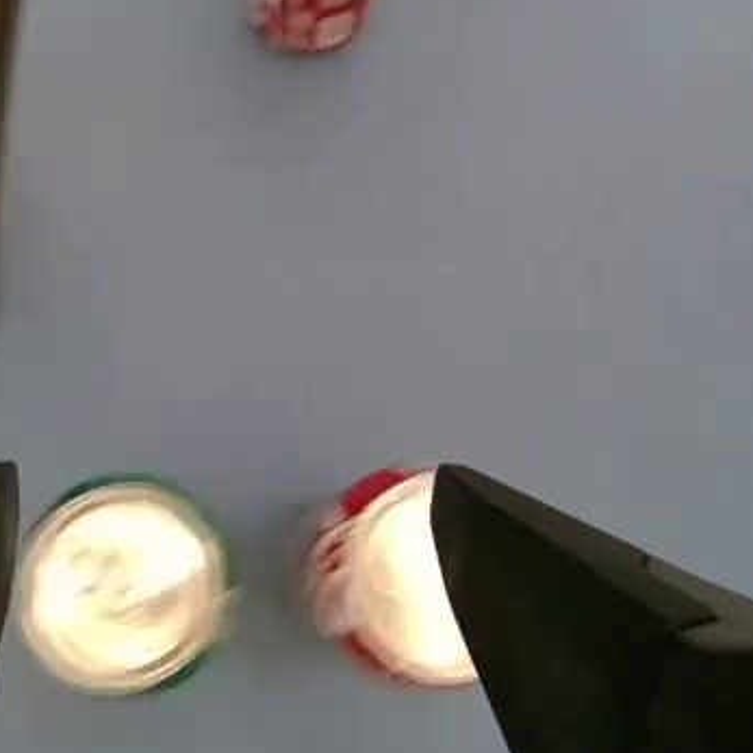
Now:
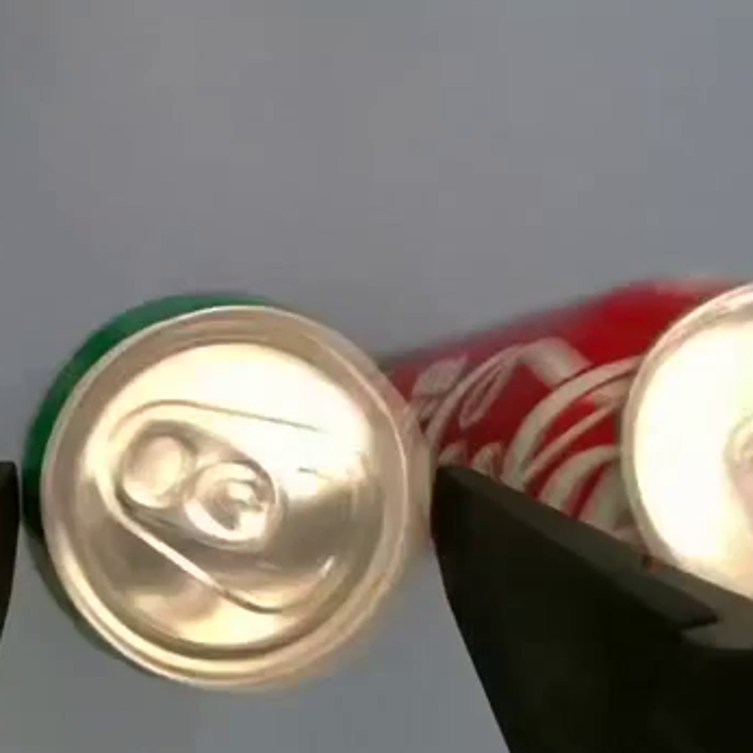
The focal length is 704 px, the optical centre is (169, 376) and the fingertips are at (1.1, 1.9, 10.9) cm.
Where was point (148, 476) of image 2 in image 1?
[78, 576]
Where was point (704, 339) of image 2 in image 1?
[405, 504]
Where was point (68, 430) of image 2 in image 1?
[34, 552]
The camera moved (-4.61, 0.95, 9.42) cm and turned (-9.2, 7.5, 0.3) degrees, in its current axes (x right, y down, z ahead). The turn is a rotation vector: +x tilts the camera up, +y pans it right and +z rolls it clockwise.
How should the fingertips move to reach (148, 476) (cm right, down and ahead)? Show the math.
Same point in image 1: (78, 576)
Lens distortion: small
With the camera's turn undone = (78, 576) rotated by (9.2, -7.5, -0.3) degrees = (-13, 462)
Parallax in x = -13 − 148 = -161 px
Pixels from centre = -13 − 169 = -182 px
Depth = (focal length × move right − pixels from centre × move ahead) ÷ parallax = (704 × (-4.61) − (-182) × 9.42) ÷ (-161) = (-3245.44 − (-1714.44)) ÷ (-161) = -1531 ÷ (-161) = 9.5 cm
Right of the camera = (x − centre x) × depth ÷ focal length = (148 − 169) × 9.5 ÷ 704 = -0.3 cm
Down from the camera = (y − centre y) × depth ÷ focal length = (476 − 376) × 9.5 ÷ 704 = 1.3 cm
Offset = (right, down, depth) − fingertips = (-0.3, 1.3, 9.5) − (1.1, 1.9, 10.9) = (-1.4, -0.6, -1.4) cm
If I closed now, would that point be between the fingertips? yes
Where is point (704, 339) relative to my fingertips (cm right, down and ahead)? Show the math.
Same point in image 1: (405, 504)
Lens distortion: small
With the camera's turn undone = (405, 504) rotated by (9.2, -7.5, -0.3) degrees = (304, 386)
Parallax in x = 304 − 704 = -400 px
Pixels from centre = 304 − 169 = 135 px
Depth = (focal length × move right − pixels from centre × move ahead) ÷ parallax = (704 × (-4.61) − 135 × 9.42) ÷ (-400) = (-3245.44 − 1271.7) ÷ (-400) = -4517.14 ÷ (-400) = 11.3 cm
Right of the camera = (x − centre x) × depth ÷ focal length = (704 − 169) × 11.3 ÷ 704 = 8.6 cm
Down from the camera = (y − centre y) × depth ÷ focal length = (339 − 376) × 11.3 ÷ 704 = -0.6 cm
Offset = (right, down, depth) − fingertips = (8.6, -0.6, 11.3) − (1.1, 1.9, 10.9) = (7.5, -2.5, 0.4) cm
If I closed now, would that point be between the fingertips? no
